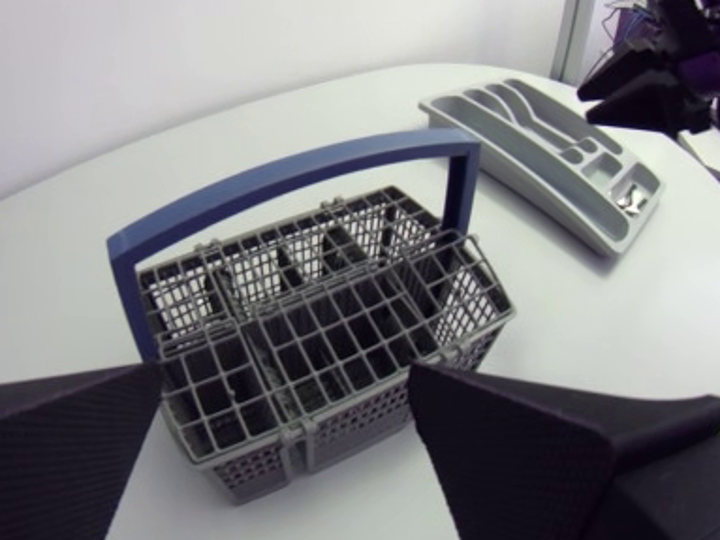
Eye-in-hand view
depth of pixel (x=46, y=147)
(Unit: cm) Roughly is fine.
51cm, roughly.

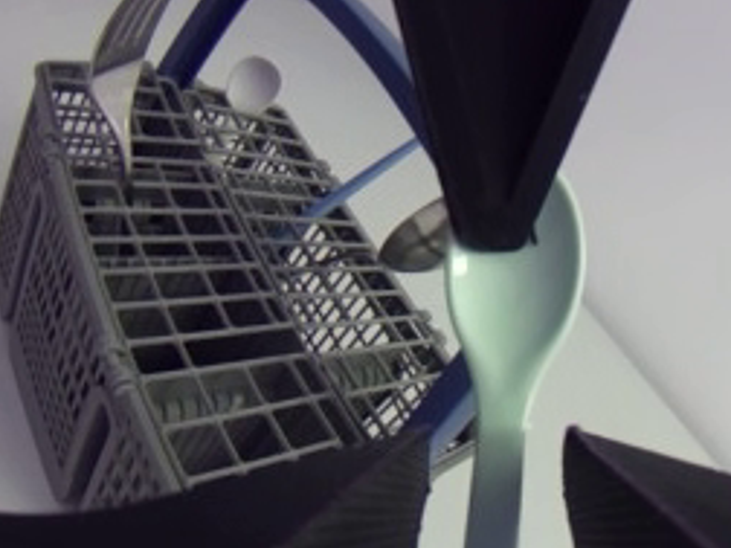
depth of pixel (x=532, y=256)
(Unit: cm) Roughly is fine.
11cm, roughly.

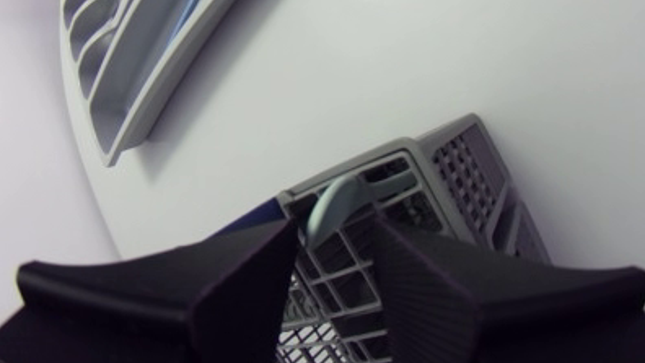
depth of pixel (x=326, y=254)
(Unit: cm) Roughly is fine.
15cm, roughly.

